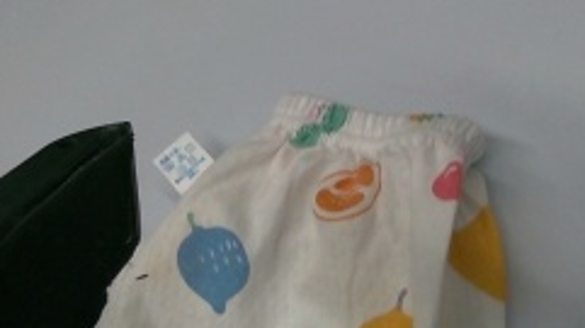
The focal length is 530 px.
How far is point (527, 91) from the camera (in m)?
0.220
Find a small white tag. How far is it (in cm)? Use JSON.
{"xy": [183, 161], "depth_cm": 24.7}
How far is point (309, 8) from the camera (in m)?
0.308
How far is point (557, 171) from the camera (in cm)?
19.4
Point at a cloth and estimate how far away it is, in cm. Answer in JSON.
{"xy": [314, 280], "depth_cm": 18.2}
